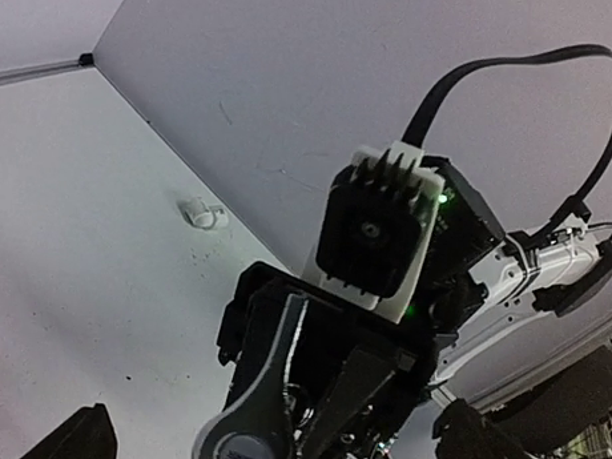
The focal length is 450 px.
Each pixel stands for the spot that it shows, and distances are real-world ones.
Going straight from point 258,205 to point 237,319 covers 60.8 cm.
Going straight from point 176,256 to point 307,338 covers 48.3 cm.
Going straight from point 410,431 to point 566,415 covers 96.7 cm.
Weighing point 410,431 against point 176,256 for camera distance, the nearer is point 176,256.
